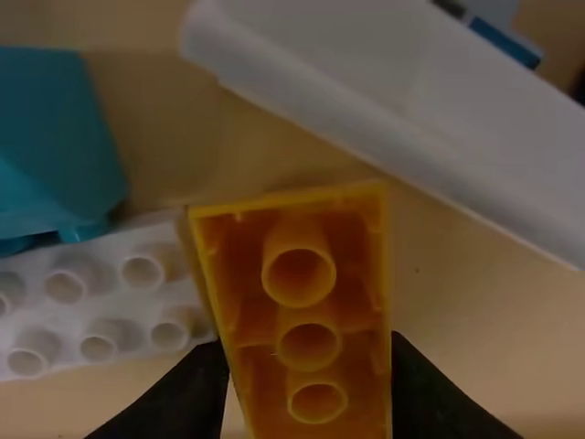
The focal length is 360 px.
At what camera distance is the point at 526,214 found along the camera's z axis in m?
0.045

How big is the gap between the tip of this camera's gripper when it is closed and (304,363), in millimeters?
19

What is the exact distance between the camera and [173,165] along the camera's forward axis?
77 millimetres

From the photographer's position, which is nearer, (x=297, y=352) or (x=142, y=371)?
(x=297, y=352)

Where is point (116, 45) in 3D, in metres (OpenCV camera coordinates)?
(-0.035, -0.034, 0.068)

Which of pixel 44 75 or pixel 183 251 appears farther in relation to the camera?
pixel 183 251

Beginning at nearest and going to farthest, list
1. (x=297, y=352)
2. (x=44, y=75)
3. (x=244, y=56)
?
1. (x=244, y=56)
2. (x=44, y=75)
3. (x=297, y=352)

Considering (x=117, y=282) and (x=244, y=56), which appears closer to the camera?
(x=244, y=56)

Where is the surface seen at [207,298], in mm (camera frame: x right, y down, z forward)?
(-22, 18, 83)

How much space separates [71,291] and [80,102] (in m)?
0.041

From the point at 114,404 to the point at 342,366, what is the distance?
0.069 metres

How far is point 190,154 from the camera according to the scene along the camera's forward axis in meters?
0.077

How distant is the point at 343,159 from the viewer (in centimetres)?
7.9

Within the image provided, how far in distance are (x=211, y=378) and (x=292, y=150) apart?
0.053 m

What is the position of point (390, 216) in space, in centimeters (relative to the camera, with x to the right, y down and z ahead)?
(2.1, -0.2, 8.5)

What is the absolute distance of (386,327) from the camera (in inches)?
2.95

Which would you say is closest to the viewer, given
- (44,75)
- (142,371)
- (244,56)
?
(244,56)

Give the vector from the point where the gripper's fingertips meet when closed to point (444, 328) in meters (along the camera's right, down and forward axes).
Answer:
(0.039, -0.005, 0.003)

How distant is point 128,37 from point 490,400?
13.4 cm

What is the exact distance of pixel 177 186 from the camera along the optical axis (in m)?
0.079

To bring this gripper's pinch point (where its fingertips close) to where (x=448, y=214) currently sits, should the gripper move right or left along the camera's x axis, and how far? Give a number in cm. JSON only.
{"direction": "right", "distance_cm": 3.5}

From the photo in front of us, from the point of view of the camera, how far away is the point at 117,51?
0.068 meters

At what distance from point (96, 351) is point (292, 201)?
62 mm

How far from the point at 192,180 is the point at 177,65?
2.3cm

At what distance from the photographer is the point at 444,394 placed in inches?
2.43

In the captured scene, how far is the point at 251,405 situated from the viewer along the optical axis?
8.4 centimetres
